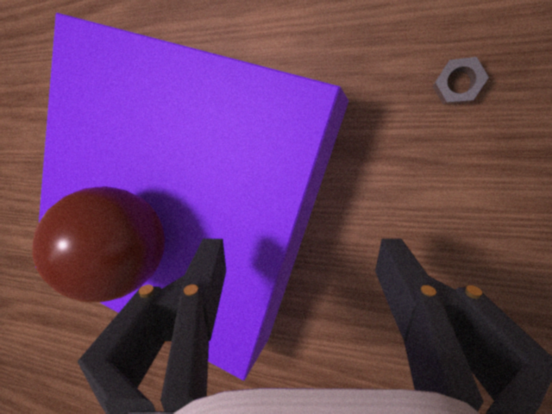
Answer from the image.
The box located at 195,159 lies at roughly 0.162m from the camera.
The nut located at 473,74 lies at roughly 0.147m from the camera.
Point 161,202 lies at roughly 0.173m from the camera.
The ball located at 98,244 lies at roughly 0.128m from the camera.
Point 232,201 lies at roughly 0.159m from the camera.
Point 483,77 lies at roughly 0.143m from the camera.
